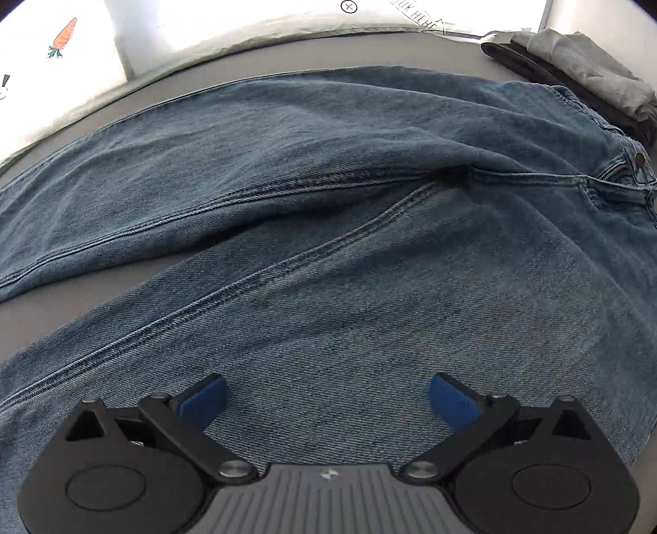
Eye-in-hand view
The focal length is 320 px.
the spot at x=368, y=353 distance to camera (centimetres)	16.3
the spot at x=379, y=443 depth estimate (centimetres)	13.7
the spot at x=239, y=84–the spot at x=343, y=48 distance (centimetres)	18.9
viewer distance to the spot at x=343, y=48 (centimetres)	38.9
